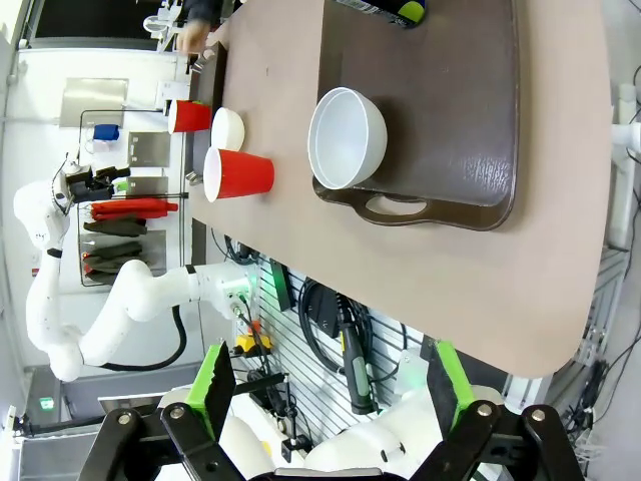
Estimate the real-world distance between pixel (x=76, y=170) and pixel (x=294, y=137). Use metres. Roughly is fine. Number only.
0.60
Which of pixel (x=146, y=233) and pixel (x=586, y=99) is at the greater distance from the camera?
pixel (x=146, y=233)
Estimate the distance that separates pixel (x=451, y=238) and pixel (x=394, y=100). Use metres. Roughly is fine. Number only.
0.17
Pixel (x=155, y=264) nearer to the lens than pixel (x=76, y=170)? Write 1 for yes and 0 for no.
0
How far away from the viewer does pixel (x=294, y=137) sit, in metres? Roughly is fine. Number only.
0.57
What's the distance from my viewpoint to pixel (x=451, y=238), in metres? Roughly is fine. Number only.
0.34
Not the pixel distance, the real one: how far is pixel (x=146, y=233) from pixel (x=155, y=264), in metres? Roughly is fine. Number only.
0.36
How far from the camera would you say pixel (x=394, y=100) is, in metres? Roughly is fine. Number only.
0.38
